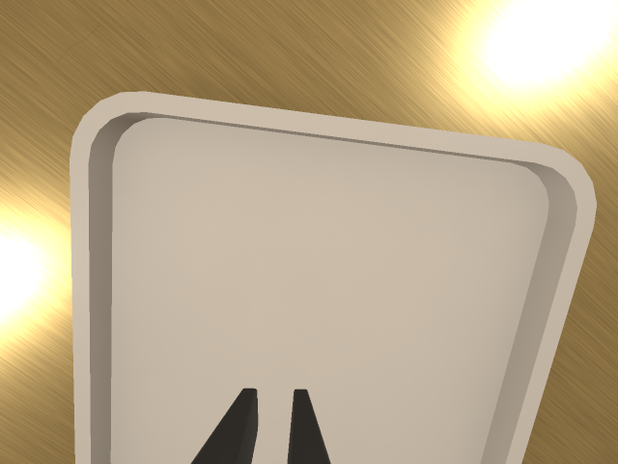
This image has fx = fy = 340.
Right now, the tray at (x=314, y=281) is 59 mm from the gripper tips.
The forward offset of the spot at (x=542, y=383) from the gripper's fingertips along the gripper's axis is 41 mm.
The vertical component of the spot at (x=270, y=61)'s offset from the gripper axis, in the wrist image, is 104 mm up.
